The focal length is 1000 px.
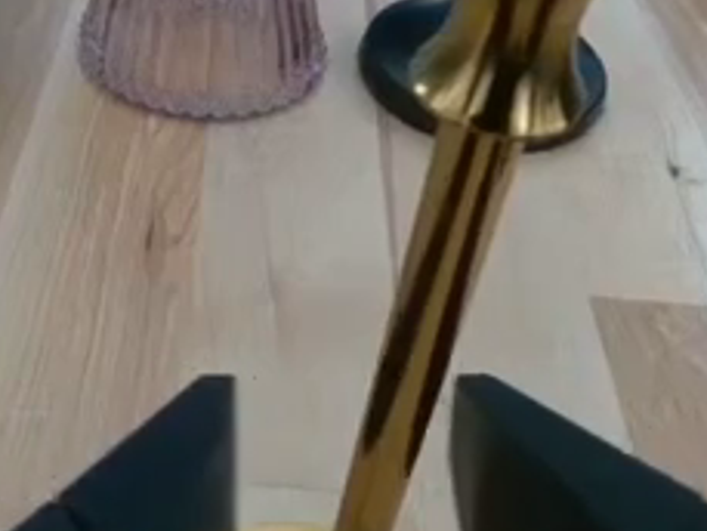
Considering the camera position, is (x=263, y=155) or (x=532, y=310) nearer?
(x=532, y=310)

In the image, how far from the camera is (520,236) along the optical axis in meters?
0.25

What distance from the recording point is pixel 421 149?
266mm

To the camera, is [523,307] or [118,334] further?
[523,307]

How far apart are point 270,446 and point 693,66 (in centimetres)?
20.0

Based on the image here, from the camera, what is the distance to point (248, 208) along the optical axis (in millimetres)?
239

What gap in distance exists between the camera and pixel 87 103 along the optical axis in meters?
0.26

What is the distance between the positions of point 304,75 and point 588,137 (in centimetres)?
8.0

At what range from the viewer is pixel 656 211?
26.1 centimetres

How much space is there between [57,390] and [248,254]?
0.06 metres

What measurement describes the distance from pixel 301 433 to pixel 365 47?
13.4cm

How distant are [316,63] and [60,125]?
2.91 inches

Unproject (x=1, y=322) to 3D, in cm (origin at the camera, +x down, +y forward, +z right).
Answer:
(1.2, 20.1, -7.3)

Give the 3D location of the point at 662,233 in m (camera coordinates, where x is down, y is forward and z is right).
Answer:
(-0.008, 0.255, 0.075)

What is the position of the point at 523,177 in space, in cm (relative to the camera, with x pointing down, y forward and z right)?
(-2.3, 26.4, 4.3)

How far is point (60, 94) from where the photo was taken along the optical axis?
26.2cm

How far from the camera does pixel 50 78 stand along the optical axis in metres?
0.27

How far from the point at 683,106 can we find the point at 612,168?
1.76 inches

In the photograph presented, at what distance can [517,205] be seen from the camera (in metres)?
0.26

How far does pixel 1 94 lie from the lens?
258mm

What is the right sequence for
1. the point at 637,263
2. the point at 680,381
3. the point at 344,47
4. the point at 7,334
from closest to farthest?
1. the point at 7,334
2. the point at 680,381
3. the point at 637,263
4. the point at 344,47

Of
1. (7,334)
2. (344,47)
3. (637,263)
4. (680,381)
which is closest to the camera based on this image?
(7,334)
